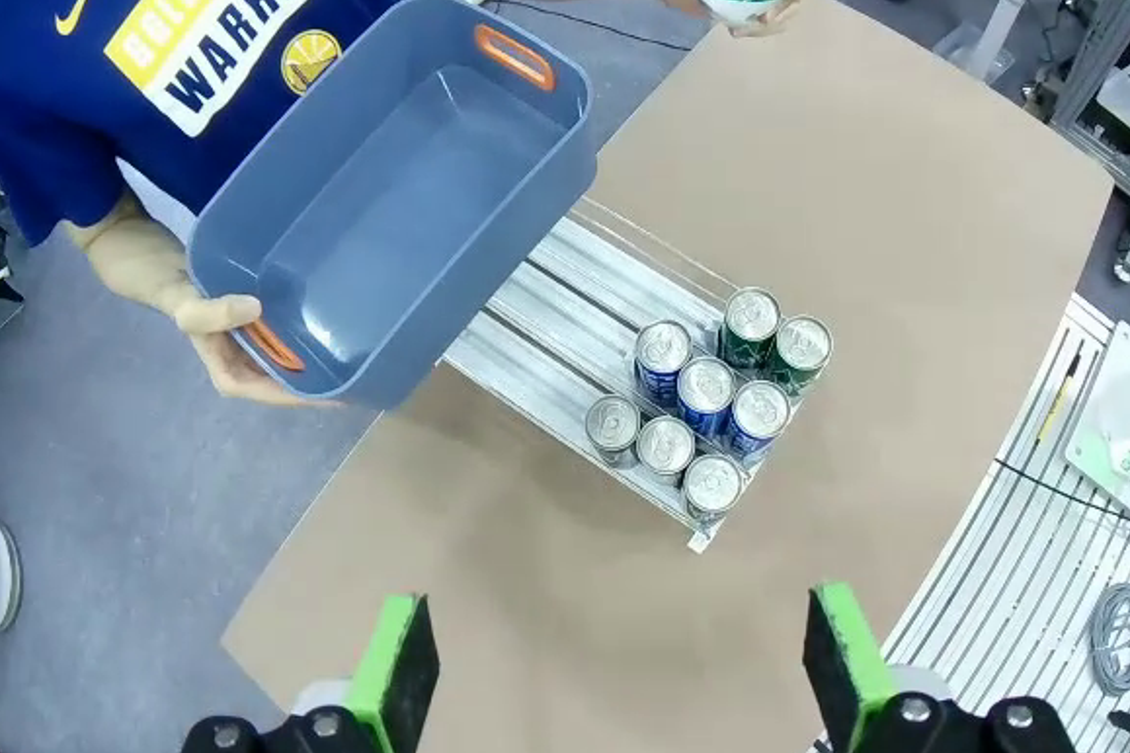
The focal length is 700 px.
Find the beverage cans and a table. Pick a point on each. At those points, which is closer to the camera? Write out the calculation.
Beverage cans: pixel (703, 391), depth ≈ 60.7 cm
Table: pixel (912, 203), depth ≈ 80.0 cm
Compare the depths: 60.7 < 80.0
Closer: beverage cans
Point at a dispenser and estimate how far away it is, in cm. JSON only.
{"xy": [570, 281], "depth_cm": 79.6}
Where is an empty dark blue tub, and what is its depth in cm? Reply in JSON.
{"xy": [383, 203], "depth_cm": 56.5}
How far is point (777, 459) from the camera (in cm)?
73.1
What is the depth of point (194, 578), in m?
1.614
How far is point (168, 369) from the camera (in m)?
1.797
